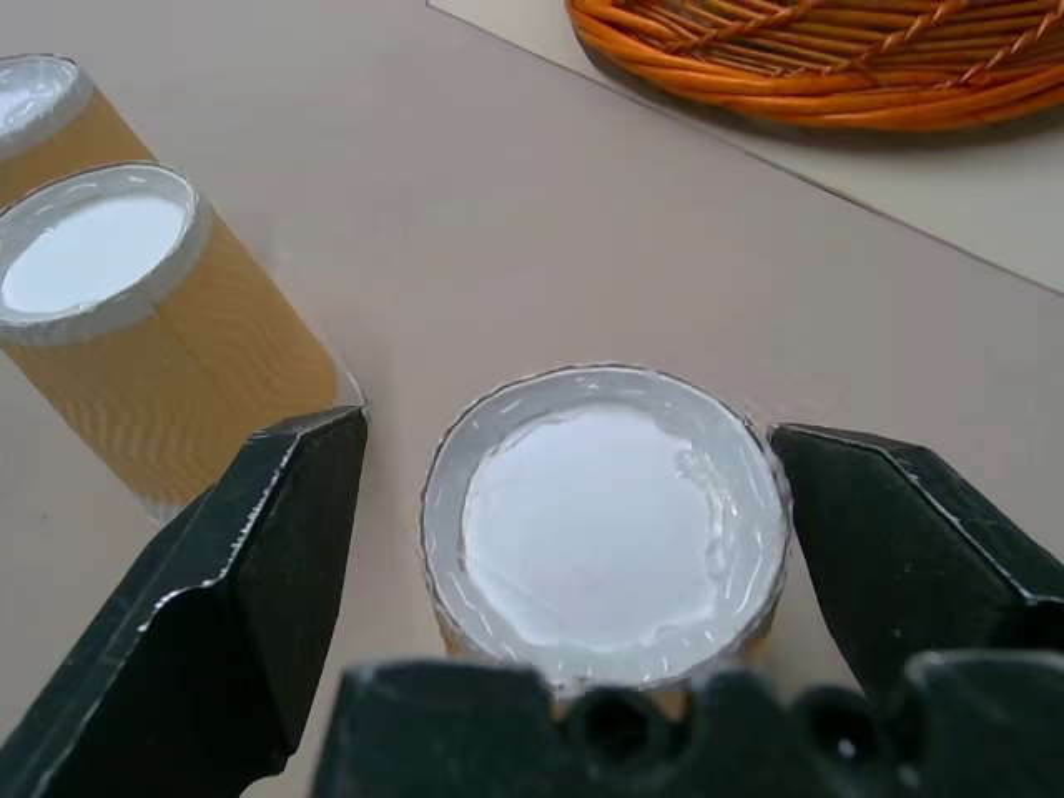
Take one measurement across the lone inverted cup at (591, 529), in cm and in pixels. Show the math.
Actual size ~ 5.2 cm
Endpoints: (423, 546), (792, 511)
Apparent size = sqrt((792 - 423)**2 + (546 - 511)**2) = 371 px
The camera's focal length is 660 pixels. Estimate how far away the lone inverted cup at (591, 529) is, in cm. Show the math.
Distance = focal length * actual size / apparent size = 660 * 5.2 / 371 = 9.3 cm
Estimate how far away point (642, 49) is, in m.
0.28
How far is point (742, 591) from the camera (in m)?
0.08
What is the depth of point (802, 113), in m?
0.25
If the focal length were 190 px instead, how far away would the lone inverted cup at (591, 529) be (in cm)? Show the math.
Distance = focal length * actual size / apparent size = 190 * 5.2 / 371 = 2.7 cm
